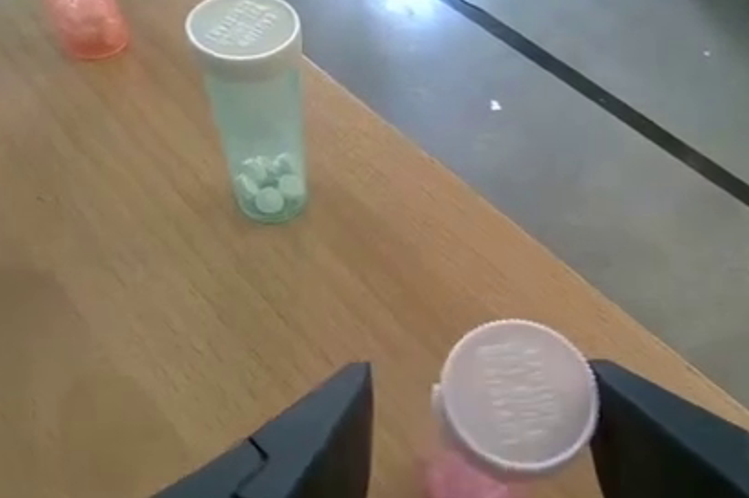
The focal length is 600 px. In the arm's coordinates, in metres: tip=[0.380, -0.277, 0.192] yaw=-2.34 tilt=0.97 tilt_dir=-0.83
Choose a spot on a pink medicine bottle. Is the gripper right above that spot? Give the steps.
Pink medicine bottle: at (510, 427)
Where the gripper would land: (488, 383)
Error right in the picture ≈ 0.001 m
Error up in the picture ≈ -0.013 m
Picture right, in the arm's axes = (cos(yaw), sin(yaw)) = (cos(-2.34), sin(-2.34)) = (-0.696, -0.718)
Picture up, in the arm's axes = (-sin(yaw), cos(yaw)) = (0.718, -0.696)
Move = error right × picture right + error up × picture up = 0.001 × (-0.696, -0.718) + (-0.013) × (0.718, -0.696) = (-0.010, 0.008) m
Target = tip + move = (0.380, -0.277) + (-0.010, 0.008) = (0.370, -0.269) m
Distance to move = √((-0.010)² + 0.008²) = 0.013 m
Lined up (within 0.02 m)? 0.013 < 0.02, so yes
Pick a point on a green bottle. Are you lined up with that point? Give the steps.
Green bottle: at (251, 107)
Where the gripper would land: (488, 383)
Error right in the picture ≈ -0.055 m
Error up in the picture ≈ 0.072 m
Picture right, in the arm's axes = (cos(yaw), sin(yaw)) = (cos(-2.34), sin(-2.34)) = (-0.696, -0.718)
Picture up, in the arm's axes = (-sin(yaw), cos(yaw)) = (0.718, -0.696)
Move = error right × picture right + error up × picture up = -0.055 × (-0.696, -0.718) + 0.072 × (0.718, -0.696) = (0.090, -0.011) m
Target = tip + move = (0.380, -0.277) + (0.090, -0.011) = (0.470, -0.288) m
Distance to move = √(0.090² + (-0.011)²) = 0.091 m
Lined up (within 0.02 m)? 0.091 ≥ 0.02, so no
